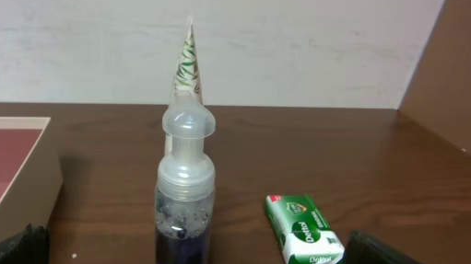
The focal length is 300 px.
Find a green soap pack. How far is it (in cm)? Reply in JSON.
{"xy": [312, 246], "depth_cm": 28.2}
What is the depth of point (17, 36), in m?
0.517
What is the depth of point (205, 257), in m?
0.231
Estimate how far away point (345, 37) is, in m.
0.581
